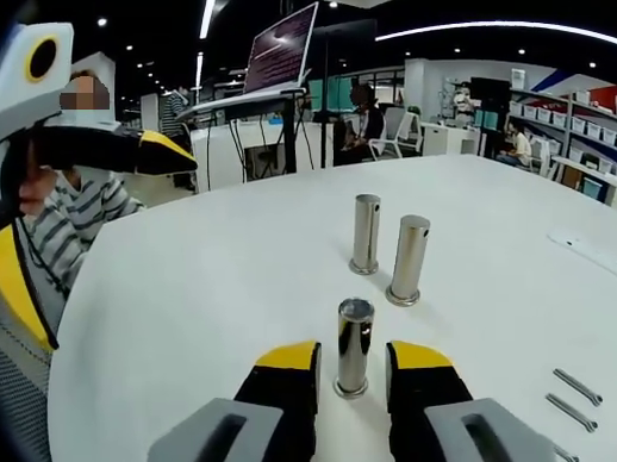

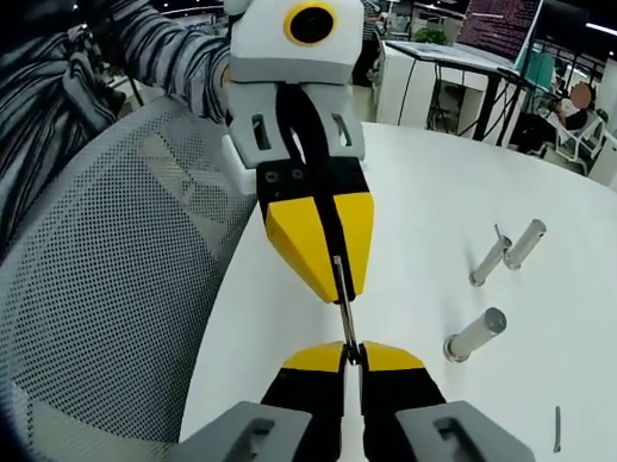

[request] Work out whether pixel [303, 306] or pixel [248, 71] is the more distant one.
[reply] pixel [303, 306]
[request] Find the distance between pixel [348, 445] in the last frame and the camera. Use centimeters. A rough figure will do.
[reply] 13 centimeters
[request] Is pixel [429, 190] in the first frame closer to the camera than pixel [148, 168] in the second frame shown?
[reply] nope
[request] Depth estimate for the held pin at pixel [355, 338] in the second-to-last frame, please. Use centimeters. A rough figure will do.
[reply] 9 centimeters
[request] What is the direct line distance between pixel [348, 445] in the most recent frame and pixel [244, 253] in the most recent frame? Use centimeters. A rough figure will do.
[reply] 20 centimeters
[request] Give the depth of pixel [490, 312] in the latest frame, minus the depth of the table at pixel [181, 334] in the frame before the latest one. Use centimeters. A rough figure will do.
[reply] -2 centimeters
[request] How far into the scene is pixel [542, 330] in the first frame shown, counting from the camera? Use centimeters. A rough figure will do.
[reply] 11 centimeters
